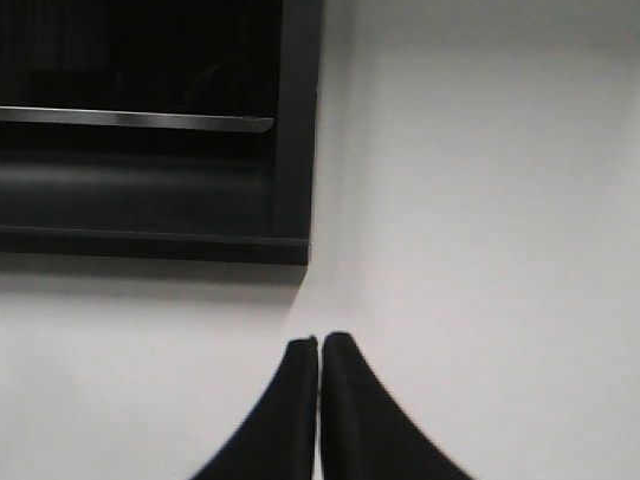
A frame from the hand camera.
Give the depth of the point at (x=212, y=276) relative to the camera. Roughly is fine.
About 0.61 m from the camera.

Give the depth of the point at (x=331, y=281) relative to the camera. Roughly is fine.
About 0.60 m from the camera.

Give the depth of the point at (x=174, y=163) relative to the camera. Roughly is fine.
About 0.57 m from the camera.

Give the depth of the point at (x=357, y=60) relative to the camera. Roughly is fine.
About 0.58 m from the camera.

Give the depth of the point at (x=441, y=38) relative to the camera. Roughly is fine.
About 0.58 m from the camera.

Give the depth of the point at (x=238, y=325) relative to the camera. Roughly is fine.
About 0.61 m from the camera.

